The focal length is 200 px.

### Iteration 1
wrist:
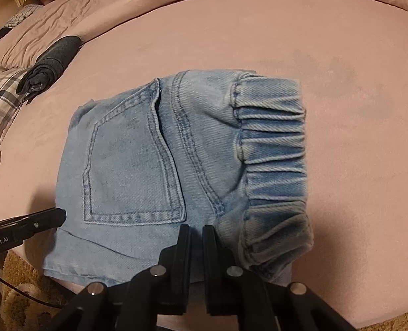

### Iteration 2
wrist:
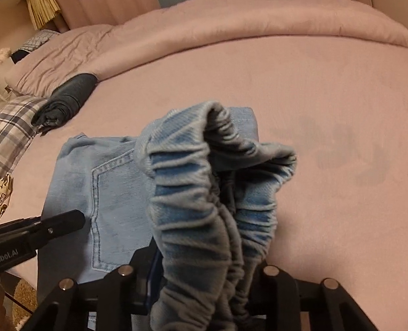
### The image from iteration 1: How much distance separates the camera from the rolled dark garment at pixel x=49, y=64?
39.5 centimeters

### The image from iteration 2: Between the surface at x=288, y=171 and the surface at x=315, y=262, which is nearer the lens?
The surface at x=288, y=171

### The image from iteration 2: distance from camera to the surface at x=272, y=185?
9.6 centimeters

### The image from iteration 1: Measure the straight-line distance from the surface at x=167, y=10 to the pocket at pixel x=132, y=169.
46.7 centimeters

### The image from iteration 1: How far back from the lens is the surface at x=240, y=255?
9.2 centimeters

